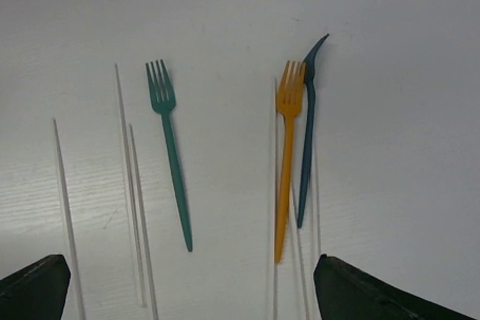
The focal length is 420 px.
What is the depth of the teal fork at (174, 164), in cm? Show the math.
Actual size ≈ 18.5 cm
Edges: (156, 60), (190, 251)
Size in pixels = sqrt((190 - 156)^2 + (251 - 60)^2) = 194 px
Depth = focal length * actual size / size in pixels = 420 * 18.5 / 194 = 40.1 cm
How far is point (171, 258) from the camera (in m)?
0.368
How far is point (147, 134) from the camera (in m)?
0.390
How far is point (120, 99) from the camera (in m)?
0.399
